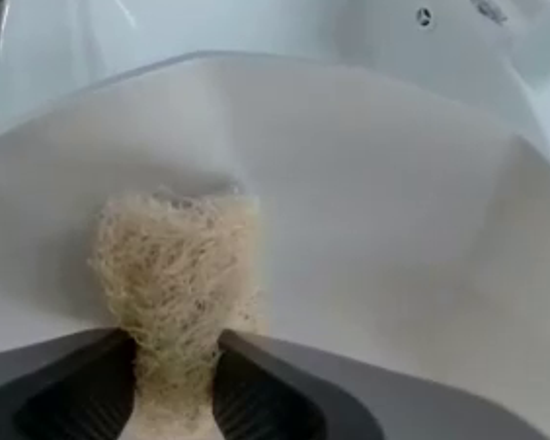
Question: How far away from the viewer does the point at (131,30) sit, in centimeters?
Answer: The point at (131,30) sits about 21.0 centimeters away.

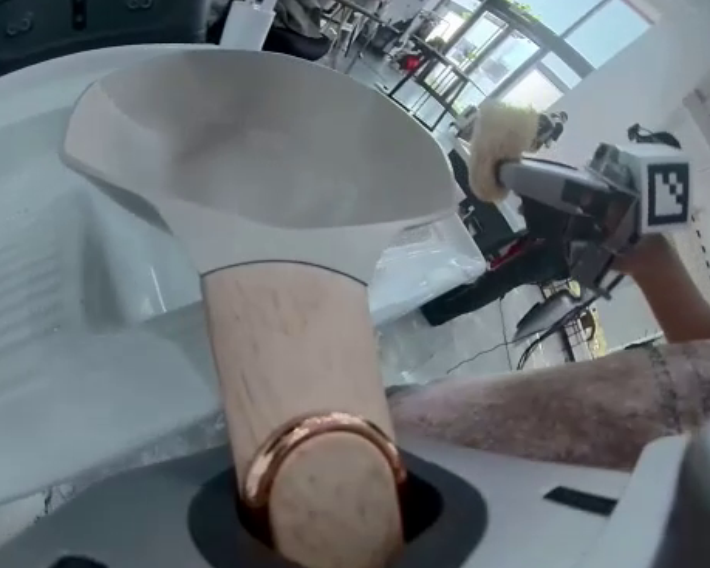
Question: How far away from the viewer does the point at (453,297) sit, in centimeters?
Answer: The point at (453,297) sits about 137.9 centimeters away.

